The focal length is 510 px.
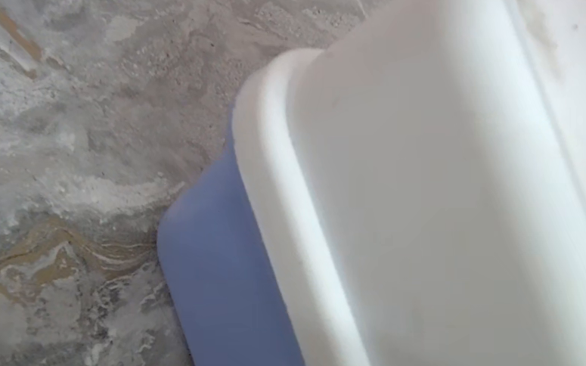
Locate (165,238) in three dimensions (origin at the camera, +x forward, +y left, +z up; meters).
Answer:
(0.168, 0.043, -0.018)

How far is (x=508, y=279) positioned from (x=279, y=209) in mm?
48

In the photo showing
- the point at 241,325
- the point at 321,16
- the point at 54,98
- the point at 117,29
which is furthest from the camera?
the point at 321,16

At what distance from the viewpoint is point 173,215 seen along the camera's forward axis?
16.4cm

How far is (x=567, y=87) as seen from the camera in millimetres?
105

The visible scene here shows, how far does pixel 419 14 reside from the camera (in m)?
0.10

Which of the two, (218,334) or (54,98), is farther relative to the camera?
(54,98)

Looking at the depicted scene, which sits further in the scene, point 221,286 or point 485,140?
point 221,286

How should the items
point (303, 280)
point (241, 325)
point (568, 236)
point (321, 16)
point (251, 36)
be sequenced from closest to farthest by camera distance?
1. point (568, 236)
2. point (303, 280)
3. point (241, 325)
4. point (251, 36)
5. point (321, 16)

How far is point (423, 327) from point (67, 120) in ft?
0.45

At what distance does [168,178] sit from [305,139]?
0.09m

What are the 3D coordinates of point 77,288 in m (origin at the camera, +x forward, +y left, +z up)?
(0.156, 0.069, -0.032)

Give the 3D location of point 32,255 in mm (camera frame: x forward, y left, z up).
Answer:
(152, 81, -21)

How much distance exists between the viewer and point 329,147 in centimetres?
11.3

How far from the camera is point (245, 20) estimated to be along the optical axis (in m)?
0.26

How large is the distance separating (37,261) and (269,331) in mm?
77

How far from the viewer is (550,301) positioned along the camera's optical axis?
87 millimetres

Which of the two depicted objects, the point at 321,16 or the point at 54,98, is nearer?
the point at 54,98

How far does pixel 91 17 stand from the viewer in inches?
7.94

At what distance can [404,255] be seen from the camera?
0.10 meters

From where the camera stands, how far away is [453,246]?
0.316 ft

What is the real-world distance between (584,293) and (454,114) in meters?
0.04

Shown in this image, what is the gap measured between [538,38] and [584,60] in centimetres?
2.1
